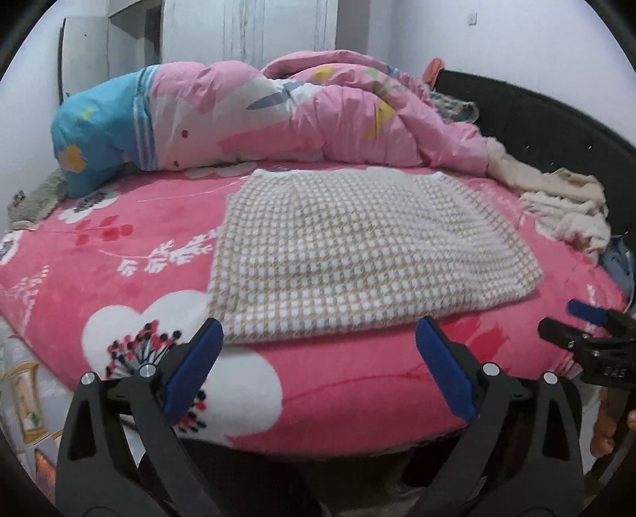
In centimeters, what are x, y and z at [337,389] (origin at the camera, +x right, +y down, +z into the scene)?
(1.6, 12.0, 19.1)

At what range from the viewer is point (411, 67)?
1658 mm

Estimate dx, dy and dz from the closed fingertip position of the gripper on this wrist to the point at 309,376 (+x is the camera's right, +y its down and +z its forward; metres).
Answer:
(-0.008, 0.075, 0.067)

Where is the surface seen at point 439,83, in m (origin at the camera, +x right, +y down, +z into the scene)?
(0.817, -1.150, 1.213)

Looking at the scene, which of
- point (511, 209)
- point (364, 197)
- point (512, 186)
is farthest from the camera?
point (512, 186)

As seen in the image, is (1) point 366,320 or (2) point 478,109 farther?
(2) point 478,109

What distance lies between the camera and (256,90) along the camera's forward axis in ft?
1.408

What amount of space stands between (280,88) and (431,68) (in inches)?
57.87

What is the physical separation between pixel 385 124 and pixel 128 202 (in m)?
0.635

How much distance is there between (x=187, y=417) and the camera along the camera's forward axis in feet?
0.560

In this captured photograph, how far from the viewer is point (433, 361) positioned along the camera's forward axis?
0.301 ft

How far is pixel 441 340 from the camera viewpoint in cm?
8.8

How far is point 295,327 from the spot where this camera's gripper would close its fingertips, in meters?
0.091

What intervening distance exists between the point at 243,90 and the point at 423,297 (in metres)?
0.515

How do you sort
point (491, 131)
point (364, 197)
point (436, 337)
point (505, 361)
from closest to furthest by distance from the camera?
1. point (436, 337)
2. point (505, 361)
3. point (364, 197)
4. point (491, 131)

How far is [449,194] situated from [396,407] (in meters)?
0.331

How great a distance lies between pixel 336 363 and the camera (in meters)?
0.207

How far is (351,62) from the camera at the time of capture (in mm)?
570

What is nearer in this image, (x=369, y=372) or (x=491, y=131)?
(x=369, y=372)

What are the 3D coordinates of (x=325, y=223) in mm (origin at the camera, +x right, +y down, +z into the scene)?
(7, -35, 285)

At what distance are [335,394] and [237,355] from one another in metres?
0.096

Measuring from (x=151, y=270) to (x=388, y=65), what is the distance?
838 millimetres

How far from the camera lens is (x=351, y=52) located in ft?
1.843

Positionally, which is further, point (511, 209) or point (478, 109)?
point (478, 109)

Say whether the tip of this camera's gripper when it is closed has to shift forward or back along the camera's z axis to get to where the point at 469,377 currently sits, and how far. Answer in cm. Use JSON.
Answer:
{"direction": "back", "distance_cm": 6.6}

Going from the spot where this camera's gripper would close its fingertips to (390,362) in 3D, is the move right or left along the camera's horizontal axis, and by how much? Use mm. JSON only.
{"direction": "right", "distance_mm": 68}

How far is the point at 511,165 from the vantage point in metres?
0.553
